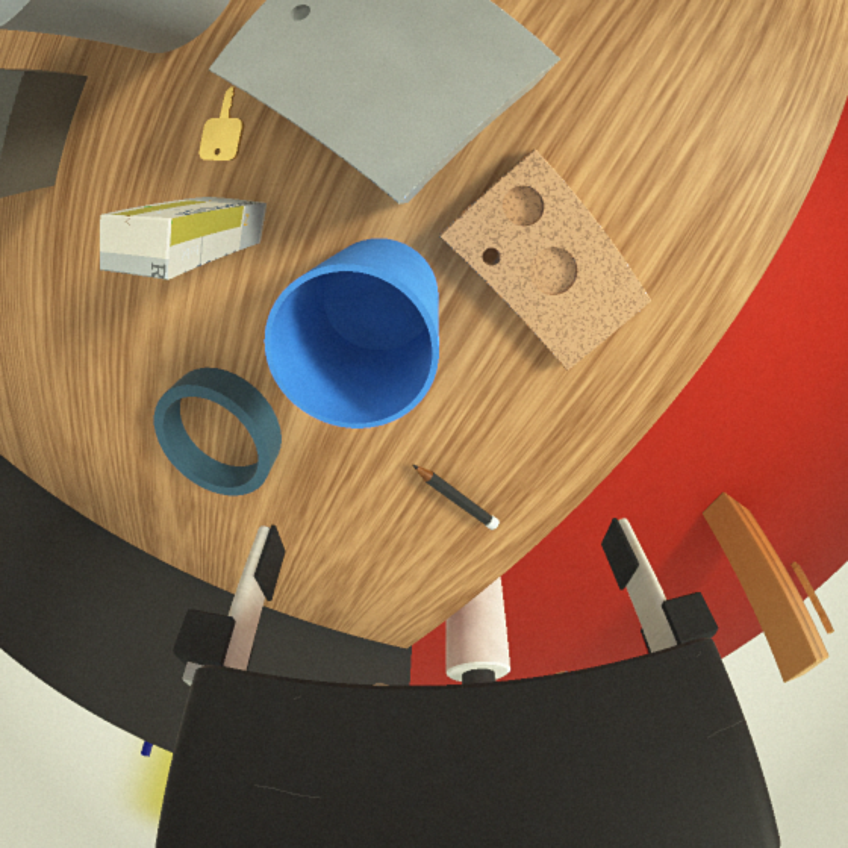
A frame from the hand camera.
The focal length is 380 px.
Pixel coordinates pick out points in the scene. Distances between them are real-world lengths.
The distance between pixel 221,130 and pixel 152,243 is 9.9 cm.
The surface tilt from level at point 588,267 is 0°.
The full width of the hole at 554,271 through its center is 2.6 cm.
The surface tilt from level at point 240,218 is 90°.
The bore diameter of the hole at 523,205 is 2.1 cm.
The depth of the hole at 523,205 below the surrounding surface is 0.5 cm.
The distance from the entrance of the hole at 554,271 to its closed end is 0.4 cm.
